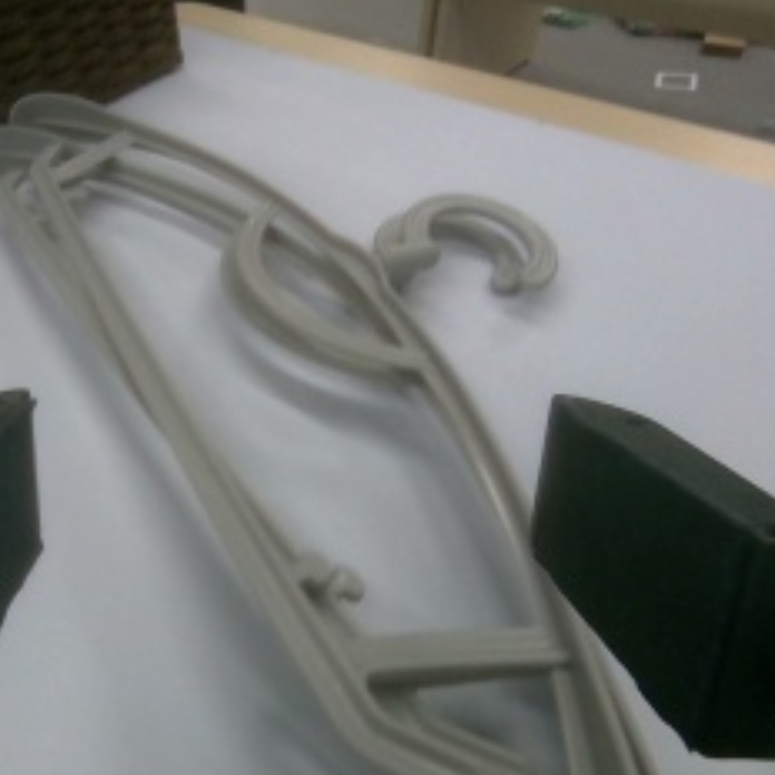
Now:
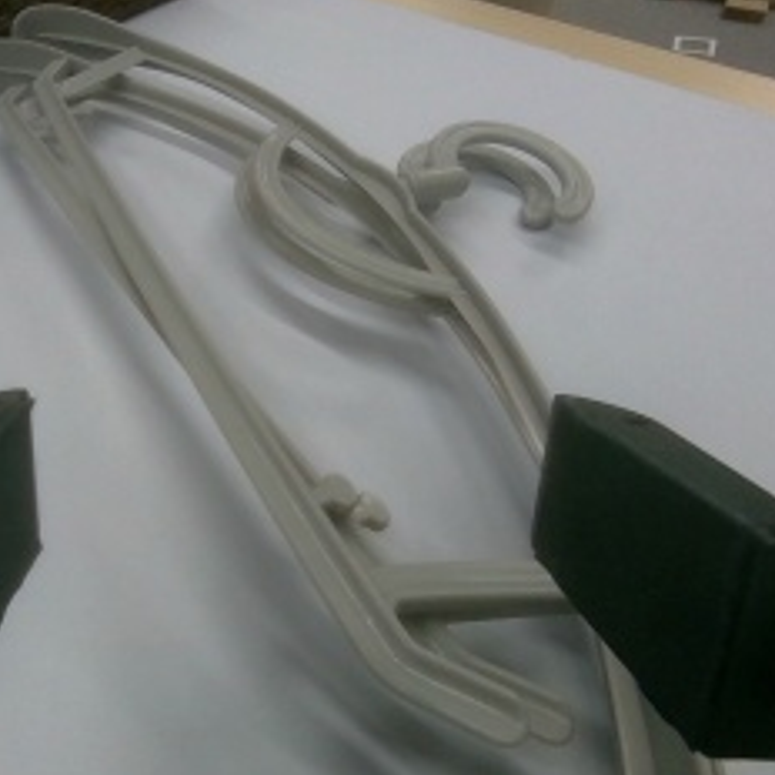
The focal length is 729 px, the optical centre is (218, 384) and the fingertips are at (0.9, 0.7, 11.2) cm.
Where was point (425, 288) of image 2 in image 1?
[398, 363]
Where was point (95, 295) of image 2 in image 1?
[90, 372]
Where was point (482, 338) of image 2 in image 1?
[451, 411]
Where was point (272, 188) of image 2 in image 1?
[252, 267]
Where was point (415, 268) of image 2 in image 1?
[388, 343]
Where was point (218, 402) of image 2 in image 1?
[201, 479]
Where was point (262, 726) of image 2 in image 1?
out of view
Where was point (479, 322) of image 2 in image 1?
[448, 395]
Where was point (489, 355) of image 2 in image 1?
[458, 427]
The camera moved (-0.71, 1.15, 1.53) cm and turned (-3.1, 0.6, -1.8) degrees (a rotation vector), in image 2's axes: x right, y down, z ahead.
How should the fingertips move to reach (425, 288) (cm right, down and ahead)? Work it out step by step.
Match in image 1: (398, 363)
Lens distortion: small
Corrected for the turn = (398, 363) rotated by (3.1, -0.6, 1.8) degrees = (392, 329)
Shift in y = 329 − 288 = 41 px
Pixels from centre = 329 − 384 = -55 px
Depth = (focal length × move down − pixels from centre × move ahead) ÷ shift = (729 × 1.15 − (-55) × 1.53) ÷ 41 = (838.35 − (-84.15)) ÷ 41 = 922.5 ÷ 41 = 22.5 cm
Right of the camera = (x − centre x) × depth ÷ focal length = (425 − 218) × 22.5 ÷ 729 = 6.4 cm
Down from the camera = (y − centre y) × depth ÷ focal length = (288 − 384) × 22.5 ÷ 729 = -3.0 cm
From the fingertips = (right, down, depth) − fingertips = (6.4, -3.0, 22.5) − (0.9, 0.7, 11.2) = (5.5, -3.7, 11.3) cm
Between the fingers? no
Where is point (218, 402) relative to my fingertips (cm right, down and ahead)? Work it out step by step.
Match in image 1: (201, 479)
Lens distortion: small
Corrected for the turn = (201, 479) rotated by (3.1, -0.6, 1.8) degrees = (191, 438)
Shift in y = 438 − 402 = 36 px
Pixels from centre = 438 − 384 = 54 px
Depth = (focal length × move down − pixels from centre × move ahead) ÷ shift = (729 × 1.15 − 54 × 1.53) ÷ 36 = (838.35 − 82.62) ÷ 36 = 755.73 ÷ 36 = 21.0 cm
Right of the camera = (x − centre x) × depth ÷ focal length = (218 − 218) × 21.0 ÷ 729 = 0.0 cm
Down from the camera = (y − centre y) × depth ÷ focal length = (402 − 384) × 21.0 ÷ 729 = 0.5 cm
From the fingertips = (right, down, depth) − fingertips = (0.0, 0.5, 21.0) − (0.9, 0.7, 11.2) = (-0.9, -0.2, 9.8) cm
Between the fingers? no
